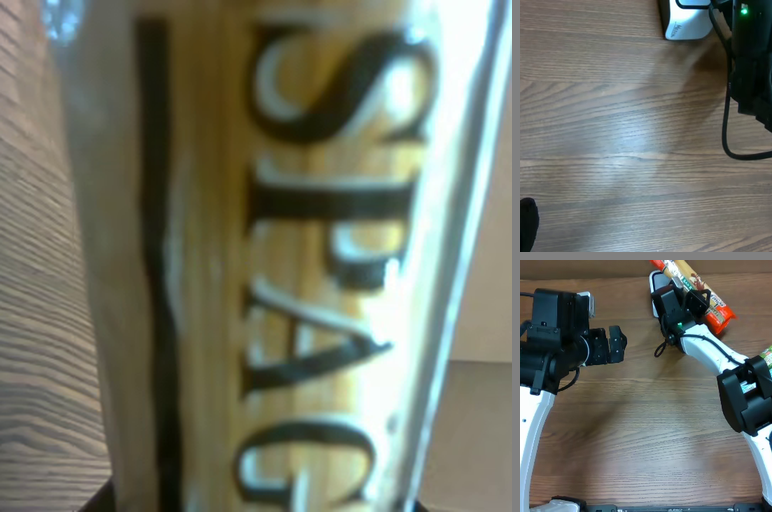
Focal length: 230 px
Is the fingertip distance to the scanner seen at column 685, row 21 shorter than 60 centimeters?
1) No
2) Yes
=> 2) Yes
